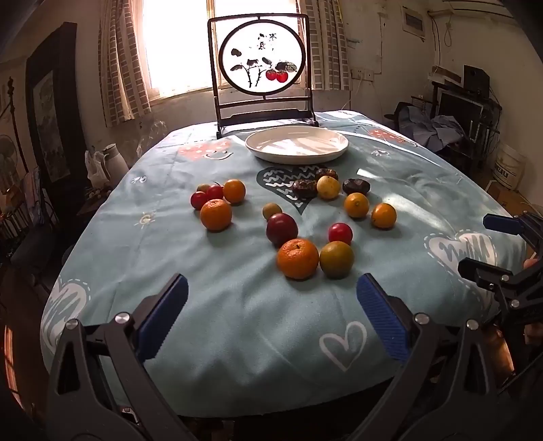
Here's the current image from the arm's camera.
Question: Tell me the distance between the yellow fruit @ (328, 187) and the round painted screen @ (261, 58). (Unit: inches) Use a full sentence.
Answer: The vector from the yellow fruit @ (328, 187) to the round painted screen @ (261, 58) has a length of 22.7 in.

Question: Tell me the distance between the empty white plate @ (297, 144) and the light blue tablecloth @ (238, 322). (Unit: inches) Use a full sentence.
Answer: The vector from the empty white plate @ (297, 144) to the light blue tablecloth @ (238, 322) has a length of 18.5 in.

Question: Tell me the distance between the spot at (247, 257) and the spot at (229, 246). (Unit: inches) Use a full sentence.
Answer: The vector from the spot at (247, 257) to the spot at (229, 246) has a length of 1.3 in.

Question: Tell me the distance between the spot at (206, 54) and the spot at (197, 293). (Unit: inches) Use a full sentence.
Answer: The vector from the spot at (206, 54) to the spot at (197, 293) has a length of 55.4 in.

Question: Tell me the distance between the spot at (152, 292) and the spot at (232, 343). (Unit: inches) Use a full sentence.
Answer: The vector from the spot at (152, 292) to the spot at (232, 343) has a length of 4.5 in.

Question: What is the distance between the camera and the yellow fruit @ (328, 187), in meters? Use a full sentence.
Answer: The yellow fruit @ (328, 187) is at a depth of 0.318 m.

